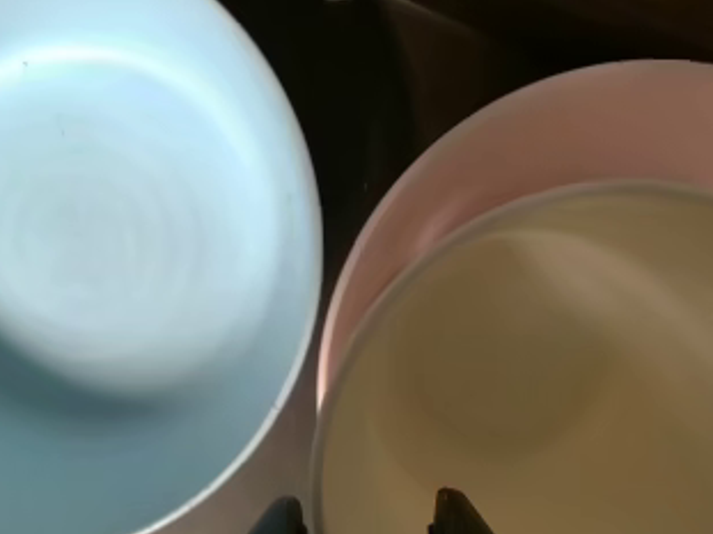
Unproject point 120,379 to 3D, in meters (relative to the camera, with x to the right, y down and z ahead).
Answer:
(-0.058, 0.028, 0.183)

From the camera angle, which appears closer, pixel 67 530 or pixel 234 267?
pixel 67 530

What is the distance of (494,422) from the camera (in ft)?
0.557

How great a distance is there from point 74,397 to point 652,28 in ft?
0.545

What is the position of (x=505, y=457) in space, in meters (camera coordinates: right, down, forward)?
(0.034, 0.043, 0.168)

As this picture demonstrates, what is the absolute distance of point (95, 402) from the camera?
0.596 feet

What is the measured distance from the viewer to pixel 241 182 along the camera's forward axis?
0.179 m

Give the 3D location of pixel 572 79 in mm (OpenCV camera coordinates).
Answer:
(38, -33, 133)

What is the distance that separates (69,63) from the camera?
175mm

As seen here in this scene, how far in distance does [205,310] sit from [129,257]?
2.2 centimetres

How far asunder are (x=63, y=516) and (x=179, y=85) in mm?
98

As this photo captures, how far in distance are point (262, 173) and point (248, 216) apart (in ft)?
0.037

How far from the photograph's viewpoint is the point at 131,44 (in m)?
0.170

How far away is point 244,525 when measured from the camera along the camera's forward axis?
18.7 cm

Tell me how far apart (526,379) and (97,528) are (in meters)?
0.096

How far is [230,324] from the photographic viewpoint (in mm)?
181

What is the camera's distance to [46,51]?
0.173m

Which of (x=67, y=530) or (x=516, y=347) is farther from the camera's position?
(x=516, y=347)

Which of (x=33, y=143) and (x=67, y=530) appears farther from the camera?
(x=33, y=143)

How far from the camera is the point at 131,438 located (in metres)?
0.172

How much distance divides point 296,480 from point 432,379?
47 millimetres
